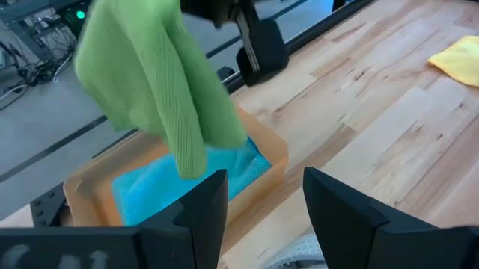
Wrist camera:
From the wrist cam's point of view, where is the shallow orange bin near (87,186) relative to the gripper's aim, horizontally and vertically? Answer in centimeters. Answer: 23.8 to the left, 13.4 down
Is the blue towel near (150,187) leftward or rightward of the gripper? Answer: left
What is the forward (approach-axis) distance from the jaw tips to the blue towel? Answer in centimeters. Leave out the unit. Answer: 19.5
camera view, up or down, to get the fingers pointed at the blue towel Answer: down
